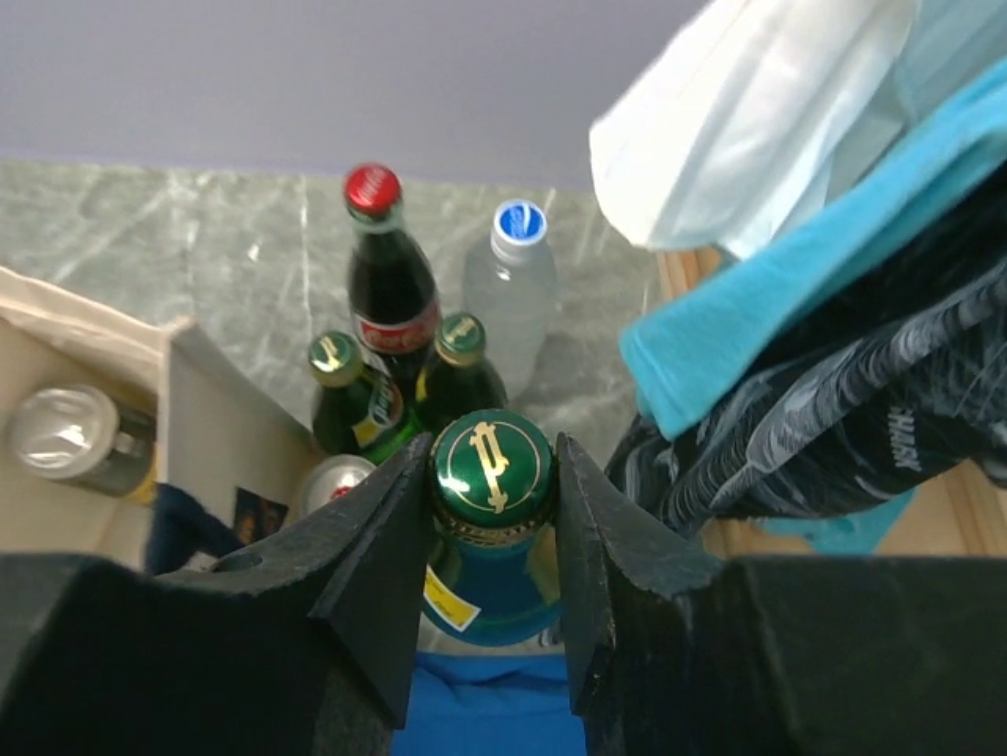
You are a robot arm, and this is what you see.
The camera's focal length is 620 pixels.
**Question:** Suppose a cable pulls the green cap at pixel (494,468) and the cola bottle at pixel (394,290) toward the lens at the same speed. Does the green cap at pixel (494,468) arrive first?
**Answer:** yes

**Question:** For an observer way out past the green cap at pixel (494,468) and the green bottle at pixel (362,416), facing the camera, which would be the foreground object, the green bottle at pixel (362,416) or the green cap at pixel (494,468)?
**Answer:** the green bottle

